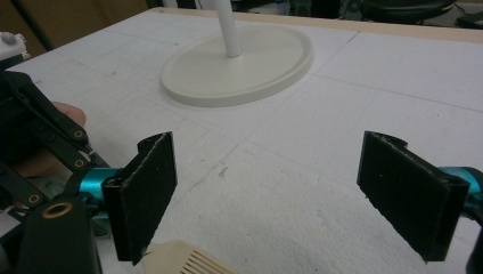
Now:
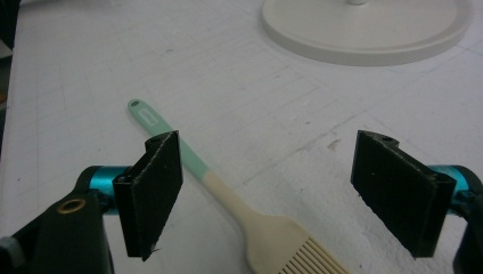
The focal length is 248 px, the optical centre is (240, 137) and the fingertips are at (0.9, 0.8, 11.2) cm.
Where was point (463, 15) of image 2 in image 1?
[306, 48]
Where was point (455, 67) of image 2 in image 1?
[307, 89]
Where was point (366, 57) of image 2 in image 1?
[243, 97]
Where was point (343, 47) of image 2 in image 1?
[225, 93]
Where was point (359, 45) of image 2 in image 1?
[236, 88]
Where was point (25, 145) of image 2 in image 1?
out of view
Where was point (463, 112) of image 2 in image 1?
[313, 122]
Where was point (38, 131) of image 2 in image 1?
out of view
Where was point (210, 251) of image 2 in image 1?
out of view
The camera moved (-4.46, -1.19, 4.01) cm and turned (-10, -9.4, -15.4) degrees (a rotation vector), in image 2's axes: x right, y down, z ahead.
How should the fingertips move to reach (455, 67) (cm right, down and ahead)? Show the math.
Same point in image 1: (307, 89)
Lens distortion: small
Without the rotation = (307, 89) rotated by (10, 9.4, 15.4) degrees = (375, 66)
Shift in x = 375 − 455 = -80 px
Pixels from centre = 375 − 240 = 135 px
Depth = (focal length × move right − pixels from centre × move ahead) ÷ shift = (248 × (-4.46) − 135 × 4.01) ÷ (-80) = (-1106.08 − 541.35) ÷ (-80) = -1647.43 ÷ (-80) = 20.6 cm
Right of the camera = (x − centre x) × depth ÷ focal length = (455 − 240) × 20.6 ÷ 248 = 17.9 cm
Down from the camera = (y − centre y) × depth ÷ focal length = (67 − 137) × 20.6 ÷ 248 = -5.8 cm
Offset = (right, down, depth) − fingertips = (17.9, -5.8, 20.6) − (0.9, 0.8, 11.2) = (17.0, -6.6, 9.4) cm
Between the fingers? no
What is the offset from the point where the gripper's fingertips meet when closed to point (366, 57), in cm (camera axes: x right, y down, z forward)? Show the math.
Same point in image 1: (243, 97)
Lens distortion: small
Without the rotation = (243, 97) rotated by (10, 9.4, 15.4) degrees = (302, 58)
Shift in x = 302 − 366 = -64 px
Pixels from centre = 302 − 240 = 62 px
Depth = (focal length × move right − pixels from centre × move ahead) ÷ shift = (248 × (-4.46) − 62 × 4.01) ÷ (-64) = (-1106.08 − 248.62) ÷ (-64) = -1354.7 ÷ (-64) = 21.2 cm
Right of the camera = (x − centre x) × depth ÷ focal length = (366 − 240) × 21.2 ÷ 248 = 10.8 cm
Down from the camera = (y − centre y) × depth ÷ focal length = (57 − 137) × 21.2 ÷ 248 = -6.8 cm
Offset = (right, down, depth) − fingertips = (10.8, -6.8, 21.2) − (0.9, 0.8, 11.2) = (9.9, -7.6, 10.0) cm
Between the fingers? no
